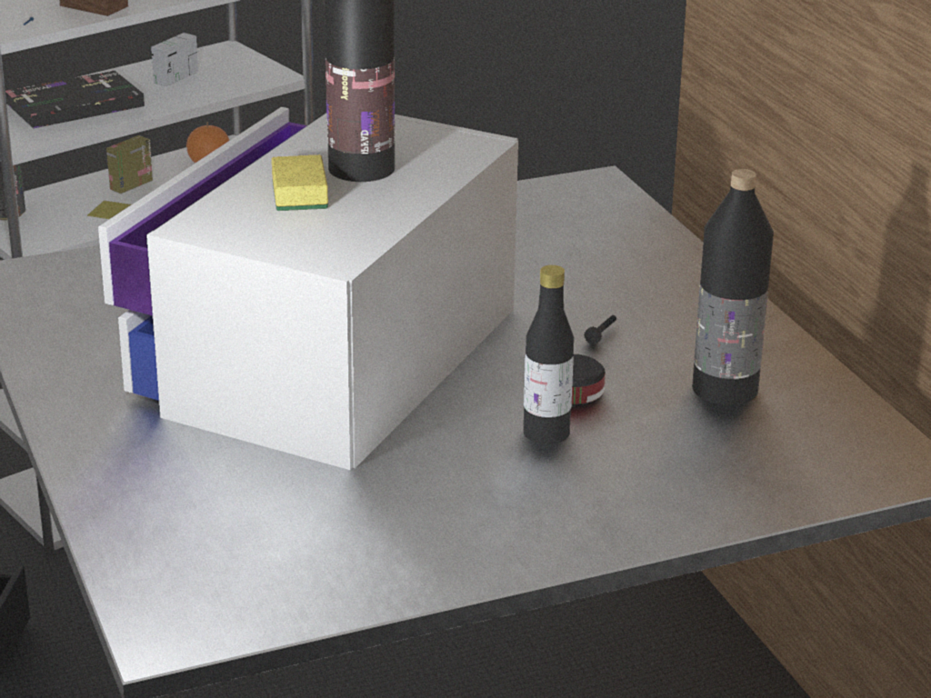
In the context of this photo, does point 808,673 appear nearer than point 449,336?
No

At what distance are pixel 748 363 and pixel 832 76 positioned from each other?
50.3 centimetres

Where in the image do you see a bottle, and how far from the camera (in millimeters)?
(548, 363), 2432 millimeters

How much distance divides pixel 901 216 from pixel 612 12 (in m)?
3.524

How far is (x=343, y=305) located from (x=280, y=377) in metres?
0.151

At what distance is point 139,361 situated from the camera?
8.312 feet

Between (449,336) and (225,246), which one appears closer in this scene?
(225,246)

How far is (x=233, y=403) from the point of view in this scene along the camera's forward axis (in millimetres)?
2466

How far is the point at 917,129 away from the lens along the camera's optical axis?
2.627 metres

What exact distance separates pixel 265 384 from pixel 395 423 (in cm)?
18.6

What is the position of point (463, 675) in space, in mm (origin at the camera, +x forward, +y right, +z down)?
(3230, -4, 537)

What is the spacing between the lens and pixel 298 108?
538.6 cm

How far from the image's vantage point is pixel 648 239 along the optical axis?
301.5 centimetres

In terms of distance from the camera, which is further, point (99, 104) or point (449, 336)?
point (99, 104)

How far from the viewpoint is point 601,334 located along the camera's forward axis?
2.714 meters

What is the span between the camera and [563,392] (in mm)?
2458

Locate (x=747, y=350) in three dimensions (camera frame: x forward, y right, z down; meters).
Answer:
(2.544, 0.365, 0.002)

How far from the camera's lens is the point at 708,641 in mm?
3319
